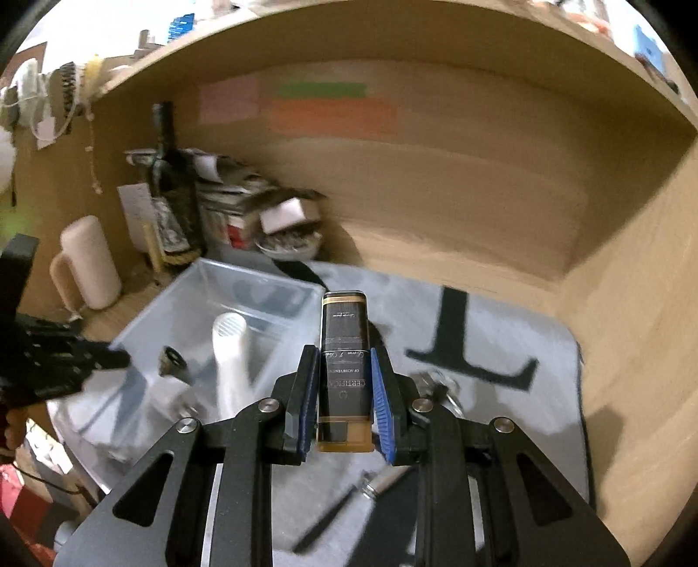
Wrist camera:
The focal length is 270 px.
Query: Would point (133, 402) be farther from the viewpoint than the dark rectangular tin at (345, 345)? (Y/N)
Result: Y.
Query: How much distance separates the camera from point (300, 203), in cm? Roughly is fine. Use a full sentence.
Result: Point (300, 203) sits 39 centimetres from the camera.
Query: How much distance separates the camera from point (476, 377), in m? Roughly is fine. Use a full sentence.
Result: Seen from the camera, point (476, 377) lies at a depth of 0.27 metres.
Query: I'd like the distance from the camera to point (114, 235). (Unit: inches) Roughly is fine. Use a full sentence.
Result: Point (114, 235) has a depth from the camera of 15 inches.
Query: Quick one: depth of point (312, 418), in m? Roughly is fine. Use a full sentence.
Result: In camera coordinates, point (312, 418) has a depth of 0.08 metres.
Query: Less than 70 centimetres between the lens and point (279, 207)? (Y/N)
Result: Y.
